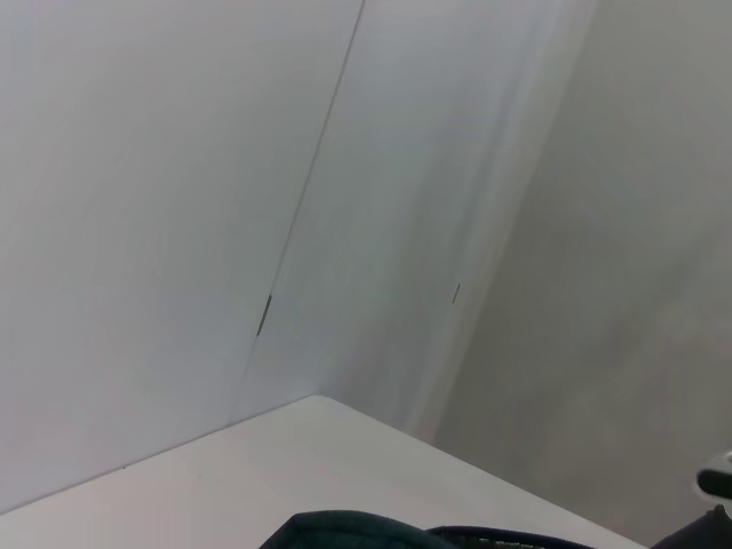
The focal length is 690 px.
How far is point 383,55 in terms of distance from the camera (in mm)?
679

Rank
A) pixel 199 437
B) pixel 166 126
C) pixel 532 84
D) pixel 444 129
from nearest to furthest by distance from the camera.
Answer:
1. pixel 166 126
2. pixel 199 437
3. pixel 444 129
4. pixel 532 84

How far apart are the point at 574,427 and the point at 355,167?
1.041 meters

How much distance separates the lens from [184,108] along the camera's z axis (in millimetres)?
454

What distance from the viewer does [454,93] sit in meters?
0.894

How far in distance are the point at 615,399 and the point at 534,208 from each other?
44.6cm

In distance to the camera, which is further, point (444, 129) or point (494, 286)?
point (494, 286)

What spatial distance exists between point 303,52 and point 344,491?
38.9 cm

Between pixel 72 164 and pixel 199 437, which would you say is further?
pixel 199 437

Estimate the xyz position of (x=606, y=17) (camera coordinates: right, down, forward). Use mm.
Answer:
(526, -553, 1493)

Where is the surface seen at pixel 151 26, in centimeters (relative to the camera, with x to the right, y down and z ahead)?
(-11.9, -14.5, 40.6)

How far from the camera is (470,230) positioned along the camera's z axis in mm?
1226

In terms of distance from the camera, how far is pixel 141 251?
46.6cm

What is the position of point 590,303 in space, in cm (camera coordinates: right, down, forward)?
(50.1, 5.5, 151.2)

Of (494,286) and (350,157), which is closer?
(350,157)

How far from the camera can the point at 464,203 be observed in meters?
1.122

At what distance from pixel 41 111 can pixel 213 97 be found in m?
0.137

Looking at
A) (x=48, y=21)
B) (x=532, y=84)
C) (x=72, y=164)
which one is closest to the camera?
(x=48, y=21)

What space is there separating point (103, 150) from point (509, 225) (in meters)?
1.215

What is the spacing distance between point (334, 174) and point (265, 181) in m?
0.120

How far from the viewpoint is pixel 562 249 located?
1.533m

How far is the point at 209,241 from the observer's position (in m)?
0.533

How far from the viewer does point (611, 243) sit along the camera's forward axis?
4.908 feet
